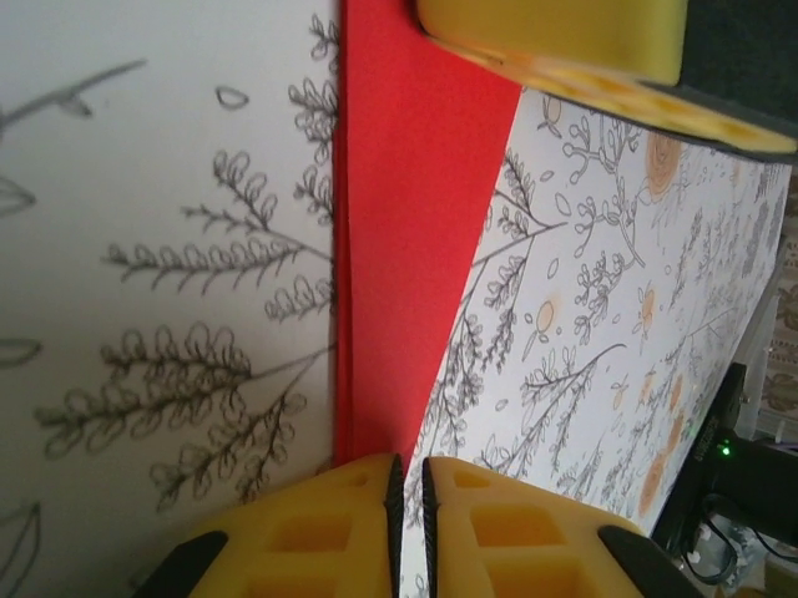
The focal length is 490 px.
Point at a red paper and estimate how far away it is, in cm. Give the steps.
Position in the image: (428, 117)
Endpoints: (410, 453), (431, 43)
Size in pixels = sqrt((431 - 410)^2 + (453 - 43)^2) = 411 px
Real size: about 7.7 cm
Depth = focal length * real size / size in pixels = 490 * 7.7 / 411 = 9.2 cm
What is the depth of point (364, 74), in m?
0.073
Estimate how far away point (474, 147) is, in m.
0.094
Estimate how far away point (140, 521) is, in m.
0.063
